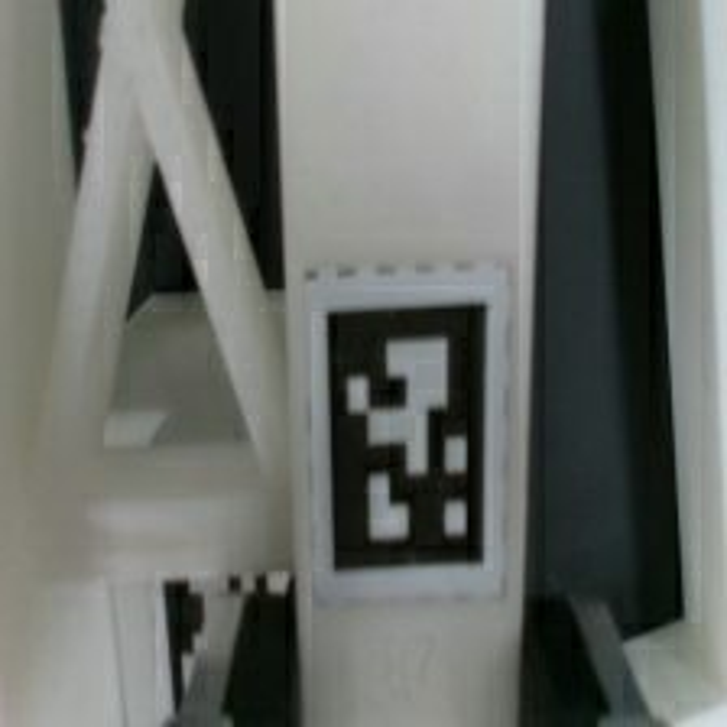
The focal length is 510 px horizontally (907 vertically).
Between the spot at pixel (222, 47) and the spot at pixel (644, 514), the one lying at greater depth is the spot at pixel (644, 514).
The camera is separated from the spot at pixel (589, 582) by 8 inches.
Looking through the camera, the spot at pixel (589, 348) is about 8 inches away.
